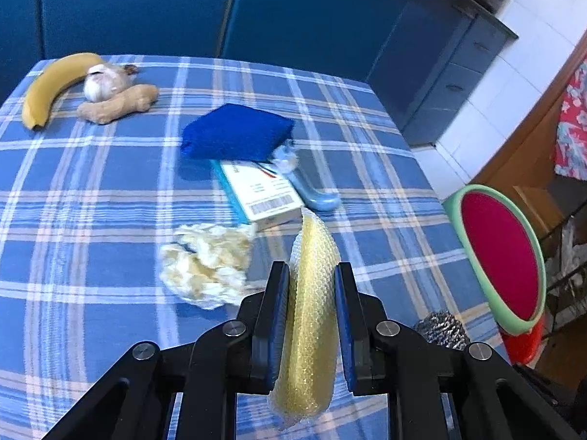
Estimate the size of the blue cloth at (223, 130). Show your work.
Physical size ≈ 9.0 cm
Edge pixels: (183, 129), (291, 134)
Apparent size = √((291 - 183)² + (134 - 129)²) = 108 px
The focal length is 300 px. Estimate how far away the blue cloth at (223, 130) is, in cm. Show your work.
Distance from the camera = focal length × physical size / apparent size = 300 × 9.0 / 108 = 25.0 cm
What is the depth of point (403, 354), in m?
0.06
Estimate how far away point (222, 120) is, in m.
0.23
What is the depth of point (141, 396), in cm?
4.6
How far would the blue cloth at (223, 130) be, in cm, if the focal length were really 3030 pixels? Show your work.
Distance from the camera = focal length × physical size / apparent size = 3030 × 9.0 / 108 = 252.5 cm
